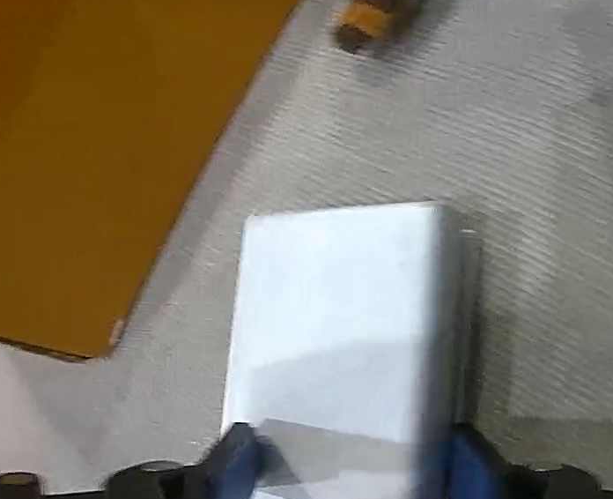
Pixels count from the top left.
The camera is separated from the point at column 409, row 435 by 126 mm.
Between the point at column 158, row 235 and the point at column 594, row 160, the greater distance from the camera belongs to the point at column 158, row 235.
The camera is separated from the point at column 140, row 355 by 216 mm.
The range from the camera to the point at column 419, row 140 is 186 mm.
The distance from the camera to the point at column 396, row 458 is 126 mm.
